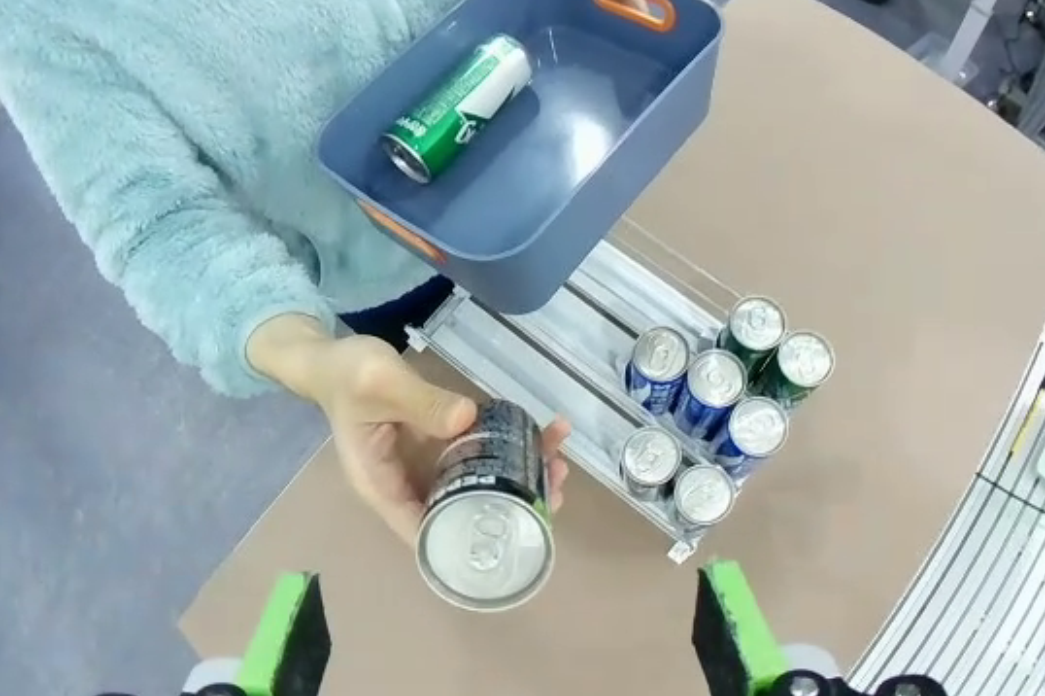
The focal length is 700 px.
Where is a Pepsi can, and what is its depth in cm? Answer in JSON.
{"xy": [713, 387], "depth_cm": 58.2}
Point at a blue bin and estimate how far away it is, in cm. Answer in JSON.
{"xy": [505, 222], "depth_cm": 53.3}
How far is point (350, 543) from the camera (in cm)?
72.3
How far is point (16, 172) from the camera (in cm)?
219.5
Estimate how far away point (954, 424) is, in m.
0.674
